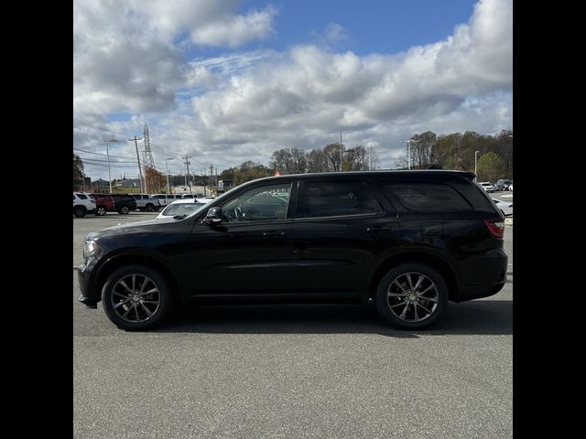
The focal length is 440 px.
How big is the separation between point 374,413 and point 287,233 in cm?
240

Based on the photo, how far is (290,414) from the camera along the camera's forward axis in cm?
314

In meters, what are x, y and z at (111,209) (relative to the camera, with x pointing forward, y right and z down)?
(39.12, -16.03, -0.85)

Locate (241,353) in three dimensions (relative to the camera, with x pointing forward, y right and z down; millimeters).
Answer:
(4395, -513, 1329)

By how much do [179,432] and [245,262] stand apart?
2.36 m

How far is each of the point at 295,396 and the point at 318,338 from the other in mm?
1427

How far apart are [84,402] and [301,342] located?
7.05ft

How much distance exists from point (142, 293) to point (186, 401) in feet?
6.98

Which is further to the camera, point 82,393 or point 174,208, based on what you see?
point 174,208

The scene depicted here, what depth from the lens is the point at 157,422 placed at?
9.99 feet

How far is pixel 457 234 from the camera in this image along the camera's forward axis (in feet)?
16.7

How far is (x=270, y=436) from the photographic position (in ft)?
9.33

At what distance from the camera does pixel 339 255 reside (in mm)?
5098

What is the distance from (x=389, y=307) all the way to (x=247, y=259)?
1725 mm

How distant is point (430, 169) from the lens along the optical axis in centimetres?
559

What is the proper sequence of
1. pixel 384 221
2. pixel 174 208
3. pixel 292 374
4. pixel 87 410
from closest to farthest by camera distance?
pixel 87 410
pixel 292 374
pixel 384 221
pixel 174 208

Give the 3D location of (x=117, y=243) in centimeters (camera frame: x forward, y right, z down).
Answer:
(512, -203, 28)

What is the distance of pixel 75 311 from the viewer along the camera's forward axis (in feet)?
20.0

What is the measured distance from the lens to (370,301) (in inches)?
254

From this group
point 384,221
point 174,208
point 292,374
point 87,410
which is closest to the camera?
point 87,410

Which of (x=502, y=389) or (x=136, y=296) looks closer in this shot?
(x=502, y=389)

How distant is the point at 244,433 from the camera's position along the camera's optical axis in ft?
9.52

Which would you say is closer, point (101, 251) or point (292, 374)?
point (292, 374)
